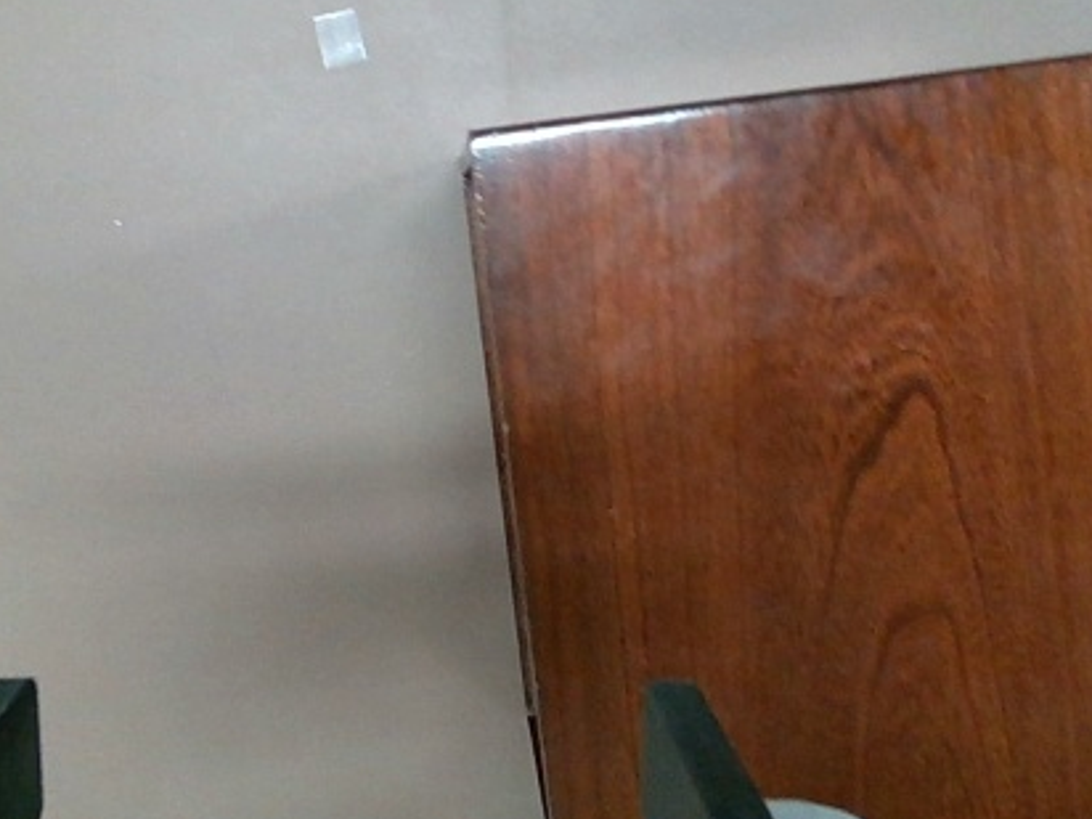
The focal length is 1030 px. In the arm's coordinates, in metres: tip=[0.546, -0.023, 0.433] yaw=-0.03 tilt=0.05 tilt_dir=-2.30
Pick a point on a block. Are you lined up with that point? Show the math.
Block: pixel (833, 393)
Going straight down, the gripper lands at: (418, 329)
Gap right in the picture ≈ 0.163 m
Gap up in the picture ≈ 0.002 m
Picture right, in the arm's axes = (cos(yaw), sin(yaw)) = (cos(-0.03), sin(-0.03)) = (1.000, -0.030)
Picture up, in the arm's axes = (-sin(yaw), cos(yaw)) = (0.030, 1.000)
Move = gap right · picture right + gap up · picture up = 0.163 · (1.000, -0.030) + 0.002 · (0.030, 1.000) = (0.163, -0.003) m
New position = tip + move = (0.546, -0.023) + (0.163, -0.003) = (0.709, -0.026) m
Length of the move = √(0.163² + (-0.003)²) = 0.163 m
Lined up (within 0.02 m)? 0.163 ≥ 0.02, so no
